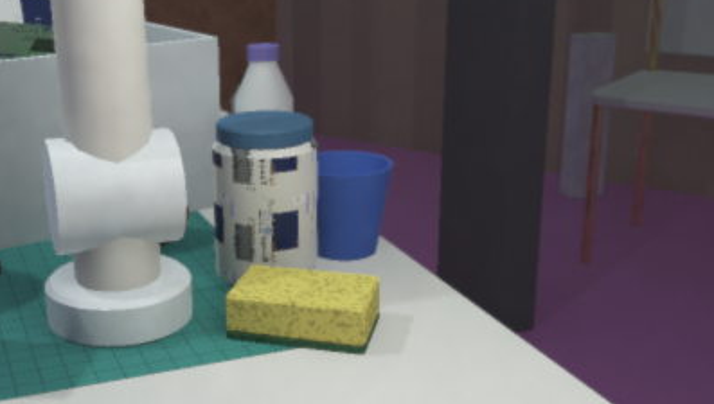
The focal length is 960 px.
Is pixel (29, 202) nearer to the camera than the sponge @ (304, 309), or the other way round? sponge @ (304, 309)
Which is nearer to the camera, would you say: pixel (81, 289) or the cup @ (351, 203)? pixel (81, 289)
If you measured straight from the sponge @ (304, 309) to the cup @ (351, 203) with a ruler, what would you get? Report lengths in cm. 16.7
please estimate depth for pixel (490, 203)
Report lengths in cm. 221.6
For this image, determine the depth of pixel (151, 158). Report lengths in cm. 64.7
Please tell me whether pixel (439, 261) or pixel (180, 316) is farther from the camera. pixel (439, 261)
